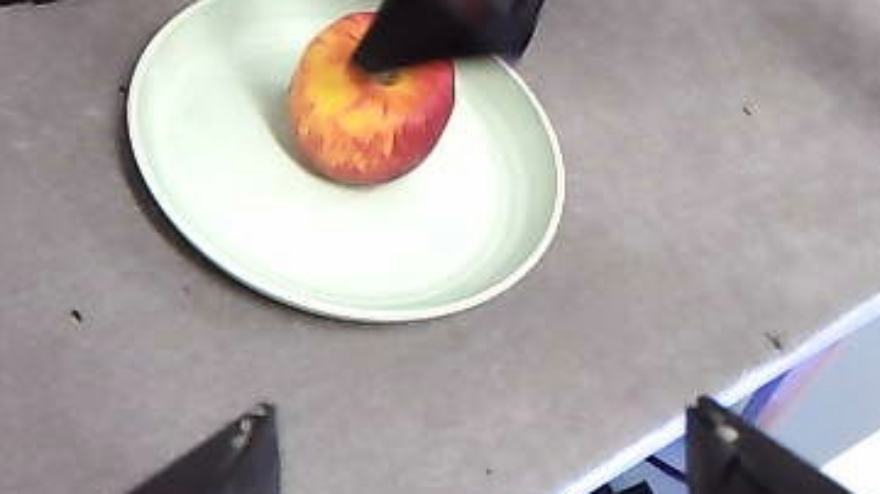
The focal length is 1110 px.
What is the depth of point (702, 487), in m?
0.12
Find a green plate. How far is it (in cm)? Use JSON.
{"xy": [431, 243], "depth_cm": 49.9}
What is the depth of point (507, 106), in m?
0.55
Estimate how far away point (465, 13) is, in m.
0.41
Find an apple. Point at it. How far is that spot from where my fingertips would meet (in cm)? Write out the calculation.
Where the fingertips would meet: at (484, 437), depth ≈ 13.3 cm
Apple: at (365, 128), depth ≈ 45.9 cm
Ahead = object depth - fingertip depth = 45.9 - 13.3 = 32.6 cm
Right of the fingertips ≈ -5.0 cm
Down from the fingertips ≈ -6.2 cm
Total distance = sqrt(ahead^2 + right^2 + down^2) = sqrt(32.6^2 + (-5.0)^2 + (-6.2)^2) = 33.6 cm
